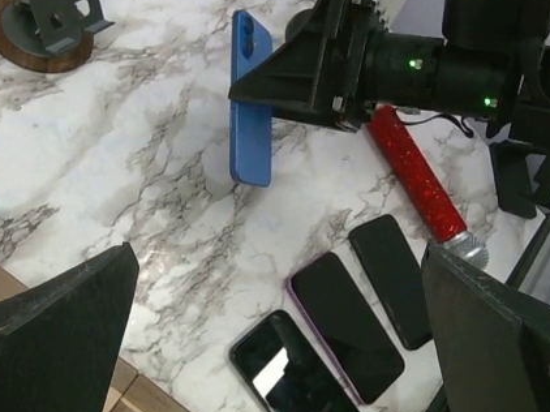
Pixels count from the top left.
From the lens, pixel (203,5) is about 61.0cm away.
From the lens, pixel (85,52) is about 51.0cm away.
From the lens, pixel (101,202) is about 46.2cm away.
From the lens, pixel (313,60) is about 38.4cm away.
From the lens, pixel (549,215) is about 75.8cm away.
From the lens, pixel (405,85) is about 38.0cm away.
